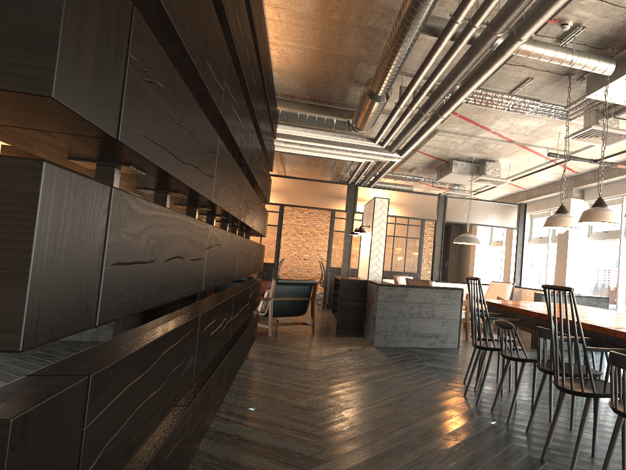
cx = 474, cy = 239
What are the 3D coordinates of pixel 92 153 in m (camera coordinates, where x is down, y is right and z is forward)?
(-0.21, -0.93, 1.24)

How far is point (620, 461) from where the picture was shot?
3.06 metres

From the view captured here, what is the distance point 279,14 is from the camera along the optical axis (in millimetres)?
4265

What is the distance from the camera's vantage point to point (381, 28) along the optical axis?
4.38 meters

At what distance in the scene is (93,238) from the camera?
38.6 inches

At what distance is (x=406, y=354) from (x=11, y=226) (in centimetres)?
572

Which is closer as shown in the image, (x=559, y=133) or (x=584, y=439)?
(x=584, y=439)

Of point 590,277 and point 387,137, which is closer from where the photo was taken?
point 387,137

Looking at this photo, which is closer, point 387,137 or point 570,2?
point 570,2

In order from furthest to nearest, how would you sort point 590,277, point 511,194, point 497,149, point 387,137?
1. point 511,194
2. point 590,277
3. point 497,149
4. point 387,137

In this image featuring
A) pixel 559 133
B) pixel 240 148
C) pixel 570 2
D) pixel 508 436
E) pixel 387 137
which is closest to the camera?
pixel 240 148

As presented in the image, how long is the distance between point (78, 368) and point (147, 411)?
18.5 inches

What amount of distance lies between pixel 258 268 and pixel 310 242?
10.1 metres

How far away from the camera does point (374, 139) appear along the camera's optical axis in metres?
6.88

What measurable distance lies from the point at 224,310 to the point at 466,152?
6.23 meters

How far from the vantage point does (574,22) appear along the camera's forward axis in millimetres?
4049

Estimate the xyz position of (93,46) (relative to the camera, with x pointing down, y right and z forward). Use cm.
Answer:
(-34, -68, 90)

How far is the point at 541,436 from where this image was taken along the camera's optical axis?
3.43 m

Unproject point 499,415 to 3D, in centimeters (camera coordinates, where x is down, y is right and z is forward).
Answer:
(133, 20, 386)

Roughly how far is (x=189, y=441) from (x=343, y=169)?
7491 millimetres

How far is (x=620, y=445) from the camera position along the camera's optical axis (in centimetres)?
335

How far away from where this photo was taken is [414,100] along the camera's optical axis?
5117 millimetres

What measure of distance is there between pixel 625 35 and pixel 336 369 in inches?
160
